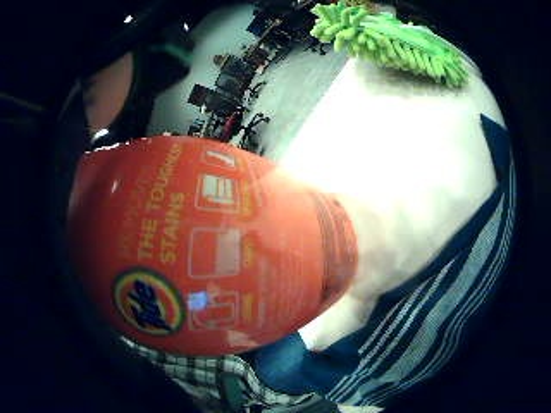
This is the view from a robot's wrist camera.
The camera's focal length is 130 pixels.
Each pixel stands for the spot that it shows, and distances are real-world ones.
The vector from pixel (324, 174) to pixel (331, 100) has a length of 0.106 meters.
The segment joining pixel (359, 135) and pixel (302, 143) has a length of 0.079 meters.
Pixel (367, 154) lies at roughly 0.096 meters from the camera.
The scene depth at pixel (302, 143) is 0.168 meters.
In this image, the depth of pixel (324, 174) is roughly 0.131 meters.
